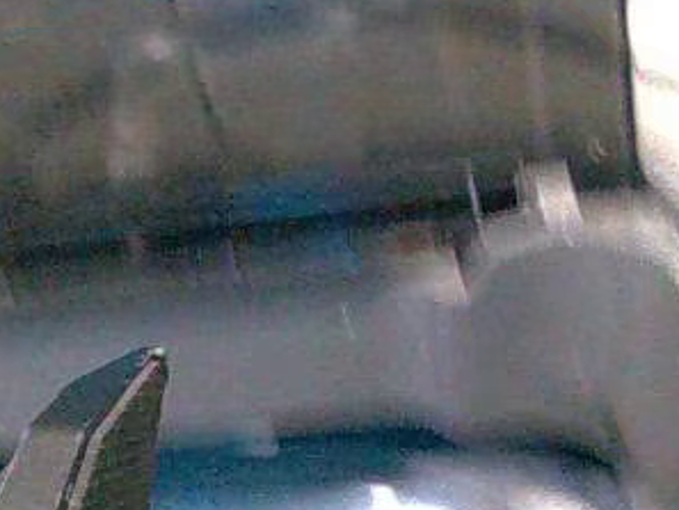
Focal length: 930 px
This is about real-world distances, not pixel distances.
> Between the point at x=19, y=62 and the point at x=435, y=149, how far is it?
6.7 in
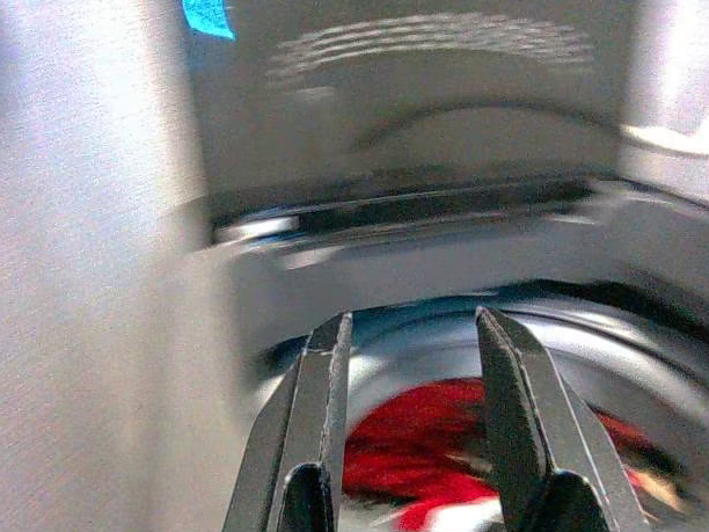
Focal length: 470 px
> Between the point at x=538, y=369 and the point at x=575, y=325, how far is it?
18.0 in
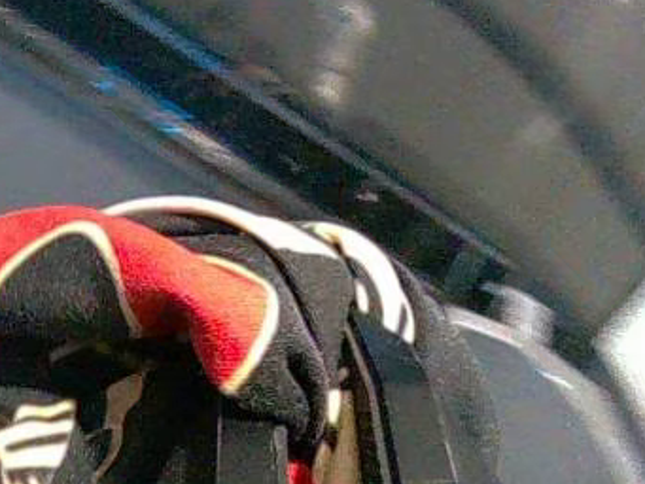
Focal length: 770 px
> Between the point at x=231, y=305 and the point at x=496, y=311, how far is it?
8.0 in
